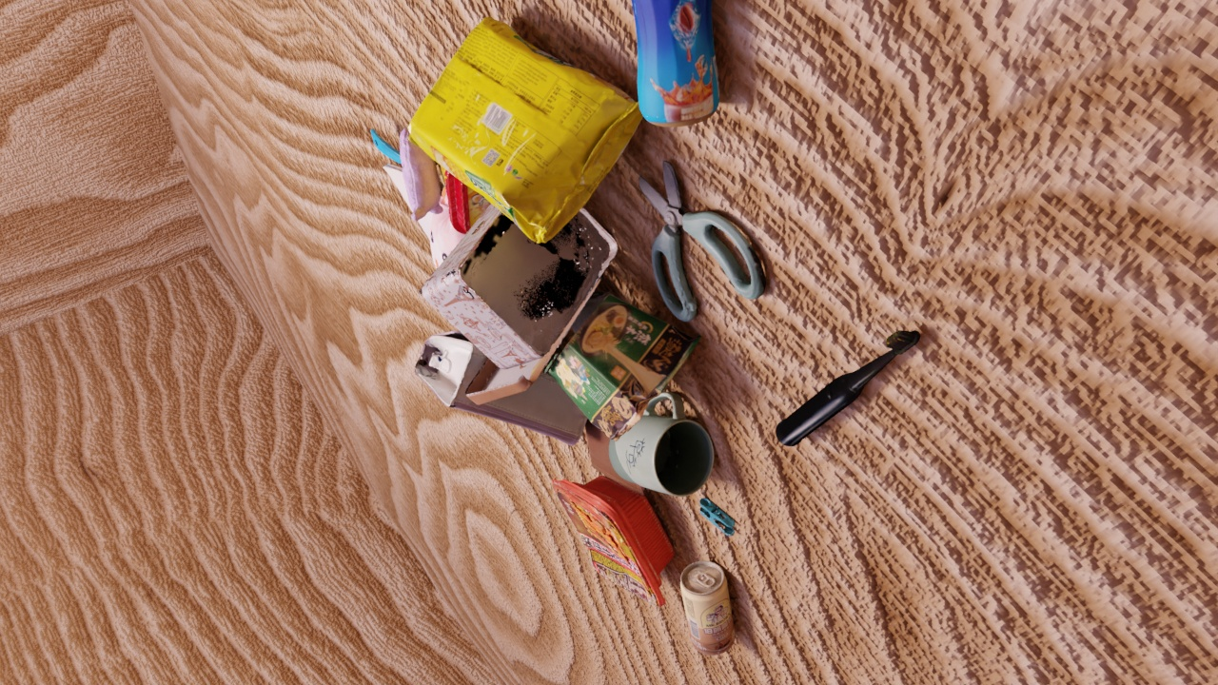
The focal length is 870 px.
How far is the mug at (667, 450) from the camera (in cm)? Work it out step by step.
Opposite edges: (682, 400), (613, 470)
Real size ≈ 11.1 cm
Size in the image = √((682 - 613)² + (470 - 400)²) = 98 px
Distance from the camera = focal length · real size / size in the image = 870 · 11.1 / 98 = 98.5 cm
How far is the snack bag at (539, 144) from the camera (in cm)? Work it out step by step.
Opposite edges: (442, 72), (600, 183)
Real size ≈ 18.5 cm
Size in the image = √((600 - 442)² + (183 - 72)²) = 193 px
Distance from the camera = focal length · real size / size in the image = 870 · 18.5 / 193 = 83.4 cm
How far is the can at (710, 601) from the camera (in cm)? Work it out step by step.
Opposite edges: (701, 560), (714, 654)
Real size ≈ 12.0 cm
Size in the image = √((714 - 701)² + (654 - 560)²) = 95 px
Distance from the camera = focal length · real size / size in the image = 870 · 12.0 / 95 = 109.9 cm
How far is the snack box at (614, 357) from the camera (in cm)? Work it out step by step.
Opposite edges: (666, 322), (591, 424)
Real size ≈ 13.1 cm
Size in the image = √((666 - 591)² + (424 - 322)²) = 127 px
Distance from the camera = focal length · real size / size in the image = 870 · 13.1 / 127 = 89.7 cm
